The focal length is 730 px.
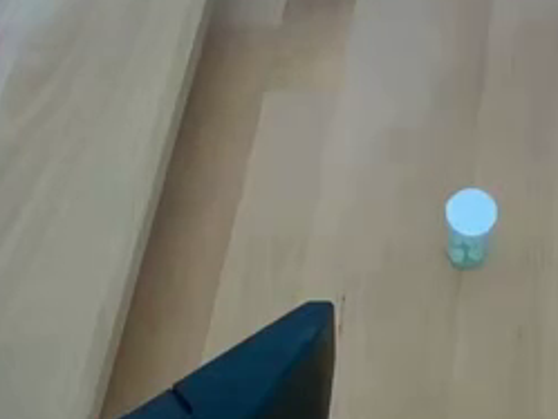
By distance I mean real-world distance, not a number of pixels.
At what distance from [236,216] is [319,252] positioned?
0.185ft

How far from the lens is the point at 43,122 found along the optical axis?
0.446 metres

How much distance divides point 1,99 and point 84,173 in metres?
0.072

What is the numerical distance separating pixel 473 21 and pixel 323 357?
427mm

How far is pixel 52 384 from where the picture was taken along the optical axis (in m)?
0.389

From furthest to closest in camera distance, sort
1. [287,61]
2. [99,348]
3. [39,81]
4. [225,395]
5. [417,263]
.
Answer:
[287,61]
[39,81]
[417,263]
[99,348]
[225,395]

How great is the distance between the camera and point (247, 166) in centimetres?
46.5

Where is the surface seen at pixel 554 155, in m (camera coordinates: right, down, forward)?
(0.171, -0.034, 0.430)

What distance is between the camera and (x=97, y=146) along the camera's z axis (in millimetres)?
435

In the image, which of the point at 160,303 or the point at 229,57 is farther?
the point at 229,57

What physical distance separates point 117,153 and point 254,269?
0.330 ft

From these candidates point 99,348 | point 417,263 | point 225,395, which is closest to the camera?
point 225,395

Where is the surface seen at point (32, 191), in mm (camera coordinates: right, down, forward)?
(-132, -10, 431)

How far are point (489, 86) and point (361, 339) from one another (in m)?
0.184

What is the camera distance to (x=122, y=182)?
1.394ft

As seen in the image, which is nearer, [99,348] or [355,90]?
[99,348]

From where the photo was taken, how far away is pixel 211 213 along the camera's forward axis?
1.502 ft

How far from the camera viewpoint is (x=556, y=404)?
0.377 m

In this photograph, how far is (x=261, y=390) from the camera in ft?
0.253

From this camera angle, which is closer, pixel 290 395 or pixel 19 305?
pixel 290 395

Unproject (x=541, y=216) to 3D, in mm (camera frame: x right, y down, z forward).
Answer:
(158, 4, 418)

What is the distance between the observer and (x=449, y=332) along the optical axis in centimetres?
40.3

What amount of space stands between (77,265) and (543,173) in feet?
0.891
